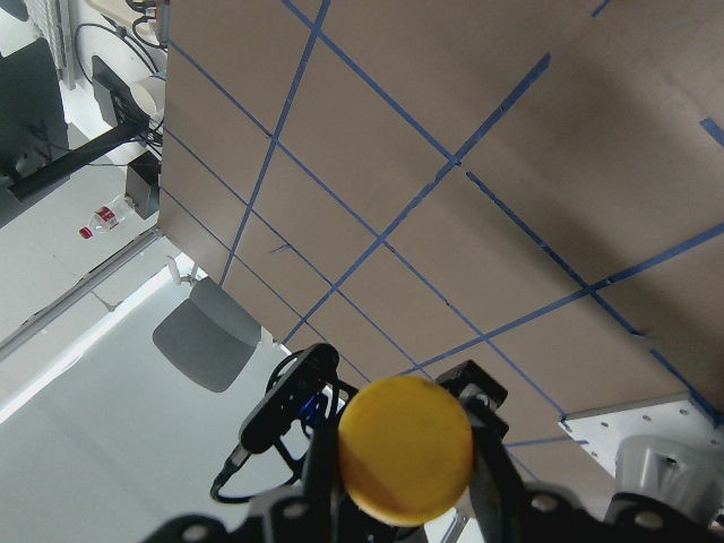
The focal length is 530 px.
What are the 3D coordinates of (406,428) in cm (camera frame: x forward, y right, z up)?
(14.5, 1.2, -4.3)

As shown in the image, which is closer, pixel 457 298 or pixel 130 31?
pixel 457 298

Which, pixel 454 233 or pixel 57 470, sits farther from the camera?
pixel 57 470

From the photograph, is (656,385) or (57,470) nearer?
(656,385)

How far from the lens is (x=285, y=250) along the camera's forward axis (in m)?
1.10

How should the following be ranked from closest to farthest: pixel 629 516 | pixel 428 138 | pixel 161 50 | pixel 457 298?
pixel 629 516 → pixel 428 138 → pixel 457 298 → pixel 161 50

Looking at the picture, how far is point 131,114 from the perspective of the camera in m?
1.30

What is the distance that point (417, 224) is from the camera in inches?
31.11

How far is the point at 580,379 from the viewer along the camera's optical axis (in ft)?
2.63

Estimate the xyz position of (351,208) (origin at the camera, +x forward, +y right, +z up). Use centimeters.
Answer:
(86.7, -2.2, 10.4)

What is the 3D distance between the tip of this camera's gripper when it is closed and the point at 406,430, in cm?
2.0

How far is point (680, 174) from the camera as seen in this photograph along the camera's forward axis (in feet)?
1.66

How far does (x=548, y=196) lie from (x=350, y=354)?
739 mm

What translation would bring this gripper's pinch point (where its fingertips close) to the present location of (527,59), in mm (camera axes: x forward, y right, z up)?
(362, 150, 269)

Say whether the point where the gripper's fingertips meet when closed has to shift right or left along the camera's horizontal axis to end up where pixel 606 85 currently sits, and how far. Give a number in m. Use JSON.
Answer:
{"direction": "right", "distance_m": 0.216}

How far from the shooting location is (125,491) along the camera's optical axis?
2.43 meters

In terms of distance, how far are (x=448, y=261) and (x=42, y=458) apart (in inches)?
95.45

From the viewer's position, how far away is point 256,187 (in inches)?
39.53

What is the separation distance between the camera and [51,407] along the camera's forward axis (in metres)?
2.49

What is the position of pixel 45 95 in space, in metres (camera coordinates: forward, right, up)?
(1.143, -0.695, 0.384)

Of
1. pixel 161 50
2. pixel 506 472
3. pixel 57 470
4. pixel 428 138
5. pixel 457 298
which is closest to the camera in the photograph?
pixel 506 472

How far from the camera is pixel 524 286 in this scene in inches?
29.23

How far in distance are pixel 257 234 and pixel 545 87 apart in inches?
28.92

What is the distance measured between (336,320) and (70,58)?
3.111 feet

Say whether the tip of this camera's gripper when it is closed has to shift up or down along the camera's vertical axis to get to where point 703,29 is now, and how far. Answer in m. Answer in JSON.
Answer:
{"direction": "up", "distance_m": 0.252}

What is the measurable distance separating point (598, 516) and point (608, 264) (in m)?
0.68

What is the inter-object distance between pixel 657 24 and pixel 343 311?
2.642 ft
